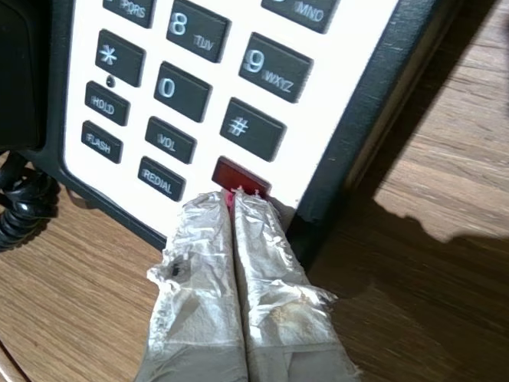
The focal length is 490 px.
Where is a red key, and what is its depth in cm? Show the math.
Location: (239, 175)
Edge pixels: (215, 167), (267, 198)
Size in pixels = √((267 - 215)² + (198 - 167)²) = 61 px
Actual size ≈ 1.5 cm
Distance from the camera = focal length × actual size / size in pixels = 490 × 1.5 / 61 = 12.0 cm
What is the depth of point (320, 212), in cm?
11.3
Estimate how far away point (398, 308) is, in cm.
14.7
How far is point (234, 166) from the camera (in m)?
0.120
